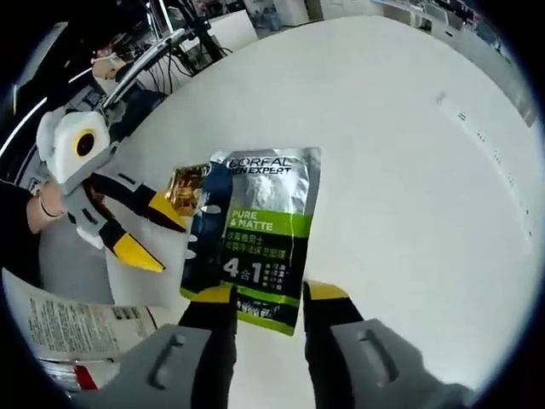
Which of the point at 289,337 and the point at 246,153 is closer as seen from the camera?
the point at 289,337

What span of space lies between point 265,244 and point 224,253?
0.038 m

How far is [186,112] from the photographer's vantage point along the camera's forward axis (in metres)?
0.260

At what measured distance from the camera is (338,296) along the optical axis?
0.082m

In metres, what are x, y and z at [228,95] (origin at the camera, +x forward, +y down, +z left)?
(0.238, -0.168, 0.066)

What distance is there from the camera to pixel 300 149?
0.533 feet

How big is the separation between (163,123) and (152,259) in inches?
11.15

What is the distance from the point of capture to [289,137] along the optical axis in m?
0.172

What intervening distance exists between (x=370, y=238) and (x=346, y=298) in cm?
5.8

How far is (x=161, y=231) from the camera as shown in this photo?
181mm

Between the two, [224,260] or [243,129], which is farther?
[243,129]

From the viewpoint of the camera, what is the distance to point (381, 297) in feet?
0.325

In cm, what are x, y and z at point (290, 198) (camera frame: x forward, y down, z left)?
(14.8, -0.5, -1.6)

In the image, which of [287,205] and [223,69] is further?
[223,69]

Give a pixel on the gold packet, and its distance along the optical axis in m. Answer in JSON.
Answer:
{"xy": [186, 187], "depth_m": 0.190}

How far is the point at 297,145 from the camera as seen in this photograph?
16.6cm

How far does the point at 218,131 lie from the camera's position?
210 millimetres

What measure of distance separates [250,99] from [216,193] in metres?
0.144
